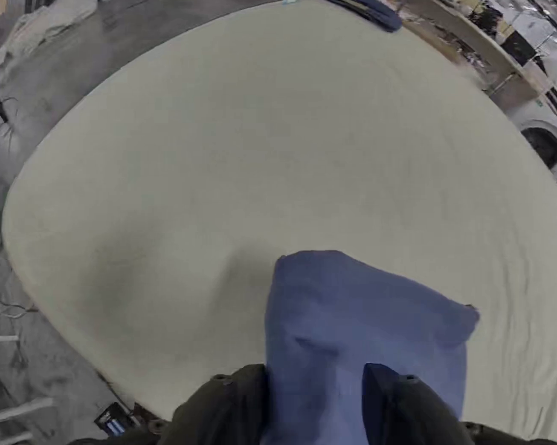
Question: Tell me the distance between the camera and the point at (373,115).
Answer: ~30.6 centimeters

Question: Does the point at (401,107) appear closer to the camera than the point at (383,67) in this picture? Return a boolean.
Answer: true

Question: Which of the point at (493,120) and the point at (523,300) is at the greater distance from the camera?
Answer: the point at (493,120)

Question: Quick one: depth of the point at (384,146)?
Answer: ~29.2 centimeters

